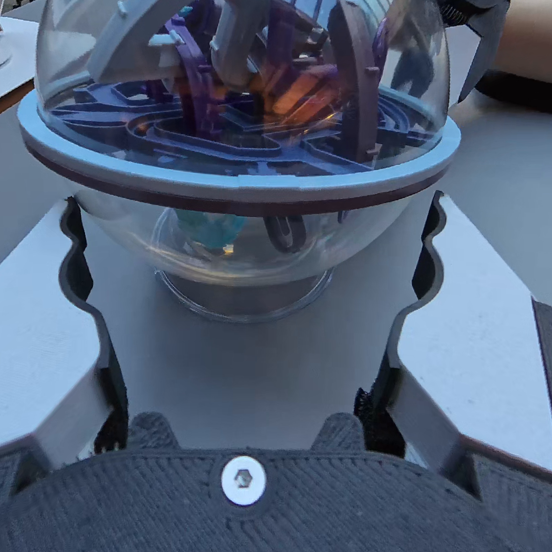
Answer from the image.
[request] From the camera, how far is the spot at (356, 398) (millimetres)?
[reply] 180 millimetres.
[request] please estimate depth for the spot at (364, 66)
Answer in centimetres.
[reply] 9.7 centimetres.
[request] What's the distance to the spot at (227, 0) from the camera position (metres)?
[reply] 0.086 metres.
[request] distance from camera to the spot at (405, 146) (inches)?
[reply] 4.3 inches.
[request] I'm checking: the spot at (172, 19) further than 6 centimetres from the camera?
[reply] Yes.
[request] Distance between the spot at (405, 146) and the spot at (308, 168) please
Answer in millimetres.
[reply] 33 millimetres.
